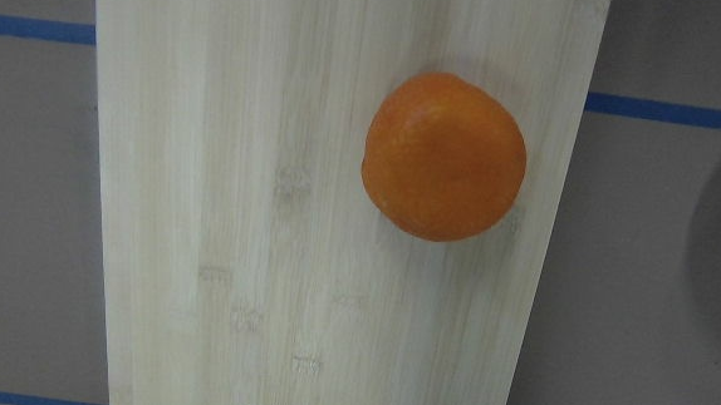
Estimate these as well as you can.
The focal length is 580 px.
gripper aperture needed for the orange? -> 69 mm
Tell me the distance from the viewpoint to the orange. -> 236 mm
